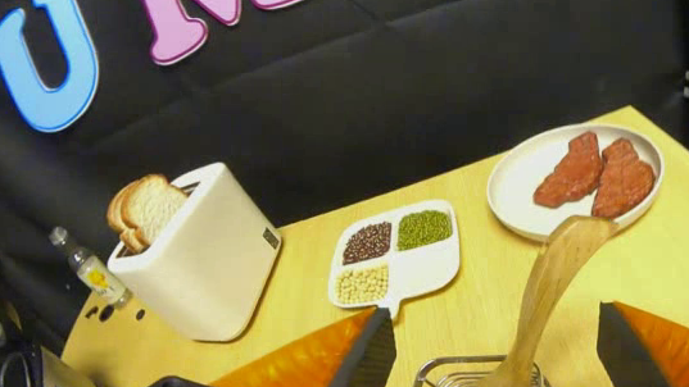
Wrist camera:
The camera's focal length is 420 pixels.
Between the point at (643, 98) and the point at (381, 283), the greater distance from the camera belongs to the point at (643, 98).
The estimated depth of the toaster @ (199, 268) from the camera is 448 millimeters.
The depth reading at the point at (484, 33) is 569 millimeters.
